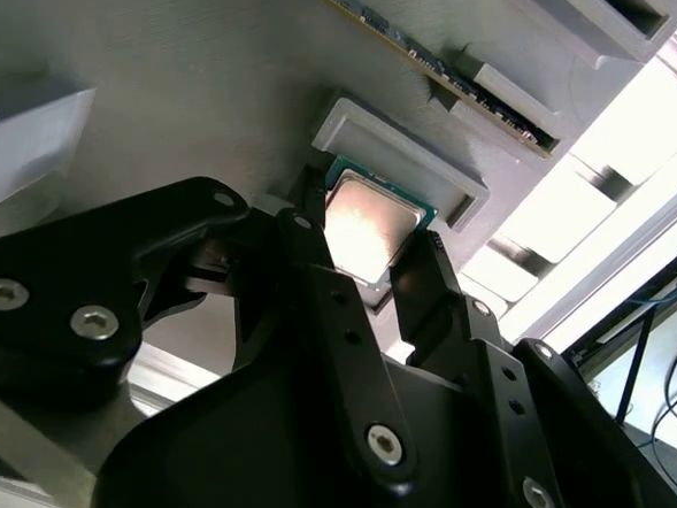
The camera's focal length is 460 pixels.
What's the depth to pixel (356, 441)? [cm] 6 centimetres
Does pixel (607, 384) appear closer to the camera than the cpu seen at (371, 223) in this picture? no
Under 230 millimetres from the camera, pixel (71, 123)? yes
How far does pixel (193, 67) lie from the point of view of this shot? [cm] 14 centimetres
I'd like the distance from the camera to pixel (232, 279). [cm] 11 centimetres
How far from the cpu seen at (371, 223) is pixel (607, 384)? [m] 1.27 metres
